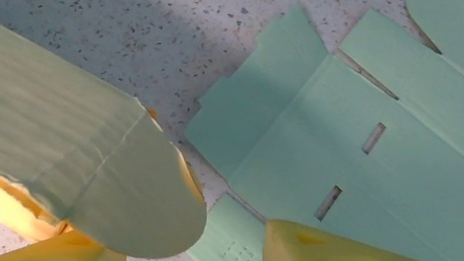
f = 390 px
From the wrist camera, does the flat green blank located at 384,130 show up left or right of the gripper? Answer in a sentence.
Relative to the end effector, the flat green blank located at 384,130 falls on the right.
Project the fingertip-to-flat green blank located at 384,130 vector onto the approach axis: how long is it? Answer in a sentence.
The along-axis distance from the fingertips to the flat green blank located at 384,130 works out to 11.4 cm.
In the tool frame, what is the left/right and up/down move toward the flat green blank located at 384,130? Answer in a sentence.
To line the gripper up with the flat green blank located at 384,130 in its own frame, it should move 10.6 cm to the right and 3.9 cm down.
